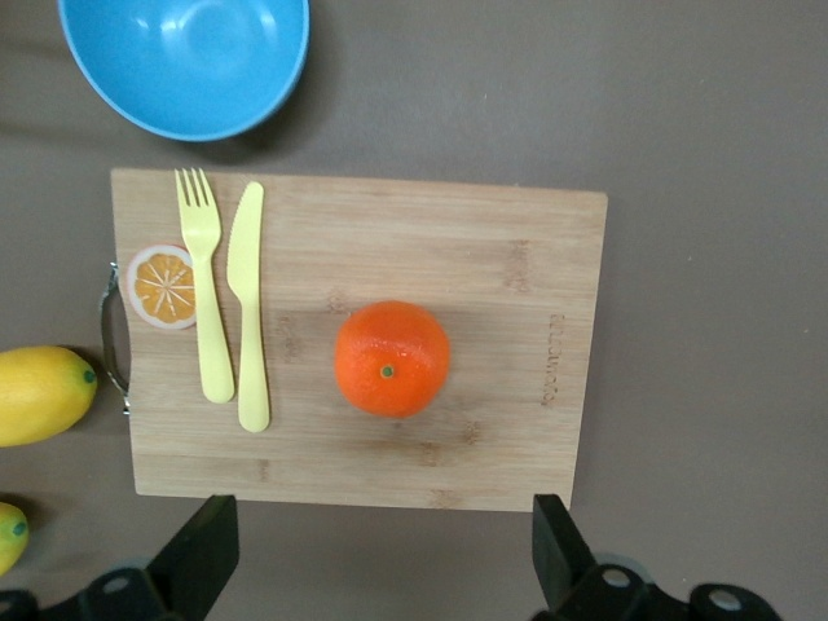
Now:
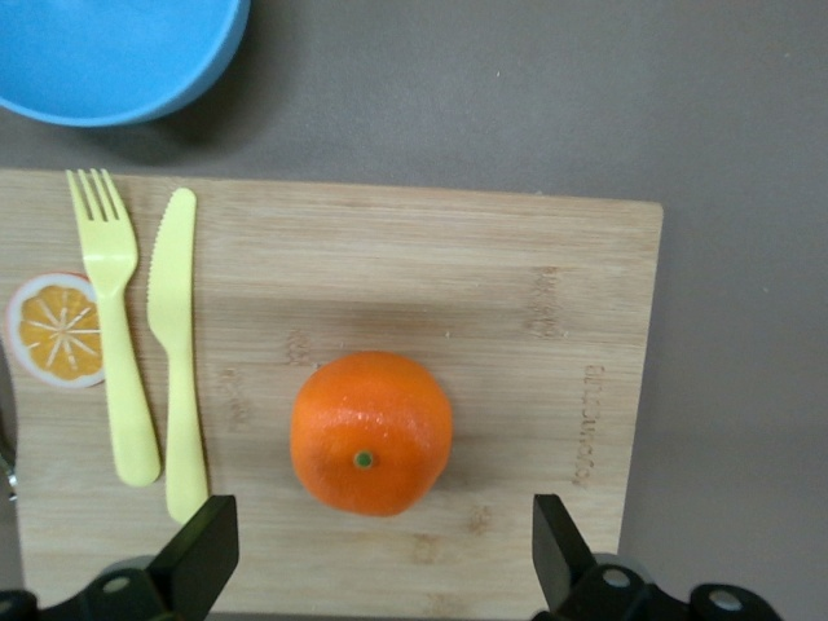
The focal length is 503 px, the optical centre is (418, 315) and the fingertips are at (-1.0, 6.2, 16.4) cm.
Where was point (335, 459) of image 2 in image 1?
[367, 371]
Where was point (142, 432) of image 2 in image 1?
[222, 363]
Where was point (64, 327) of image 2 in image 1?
[167, 284]
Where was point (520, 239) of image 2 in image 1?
[501, 220]
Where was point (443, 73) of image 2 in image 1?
[444, 95]
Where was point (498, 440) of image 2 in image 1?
[485, 371]
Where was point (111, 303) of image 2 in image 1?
[202, 266]
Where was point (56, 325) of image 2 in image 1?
[161, 282]
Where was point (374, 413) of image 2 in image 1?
[395, 340]
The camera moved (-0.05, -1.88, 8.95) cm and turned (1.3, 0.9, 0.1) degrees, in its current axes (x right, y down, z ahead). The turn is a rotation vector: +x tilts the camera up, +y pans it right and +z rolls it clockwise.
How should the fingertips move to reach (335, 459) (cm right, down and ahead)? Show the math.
Same point in image 1: (367, 371)
Lens distortion: small
With the camera's turn undone = (367, 371) rotated by (-1.3, -0.9, -0.1) degrees = (359, 383)
Parallax in y = 383 − 459 = -76 px
Pixels from centre = 383 − 315 = 68 px
Depth = (focal length × move down − pixels from centre × move ahead) / parallax = (503 × (-1.88) − 68 × 8.95) / (-76) = (-945.64 − 608.6) / (-76) = -1554.24 / (-76) = 20.5 cm
Right of the camera = (x − centre x) × depth / focal length = (335 − 418) × 20.5 / 503 = -3.4 cm
Down from the camera = (y − centre y) × depth / focal length = (459 − 315) × 20.5 / 503 = 5.9 cm
From the fingertips = (right, down, depth) − fingertips = (-3.4, 5.9, 20.5) − (-1.0, 6.2, 16.4) = (-2.4, -0.3, 4.1) cm
Would the fingertips close on that exact spot? no
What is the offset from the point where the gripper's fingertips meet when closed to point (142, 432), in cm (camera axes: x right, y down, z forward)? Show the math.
Same point in image 1: (222, 363)
Lens distortion: small
With the camera's turn undone = (222, 363) rotated by (-1.3, -0.9, -0.1) degrees = (212, 375)
Parallax in x = 212 − 142 = 70 px
Pixels from centre = 212 − 418 = -206 px
Depth = (focal length × move right − pixels from centre × move ahead) / parallax = (503 × (-0.05) − (-206) × 8.95) / 70 = (-25.15 − (-1843.7)) / 70 = 1818.55 / 70 = 26.0 cm
Right of the camera = (x − centre x) × depth / focal length = (142 − 418) × 26.0 / 503 = -14.3 cm
Down from the camera = (y − centre y) × depth / focal length = (432 − 315) × 26.0 / 503 = 6.0 cm
From the fingertips = (right, down, depth) − fingertips = (-14.3, 6.0, 26.0) − (-1.0, 6.2, 16.4) = (-13.3, -0.2, 9.6) cm
Would the fingertips close on that exact spot? no
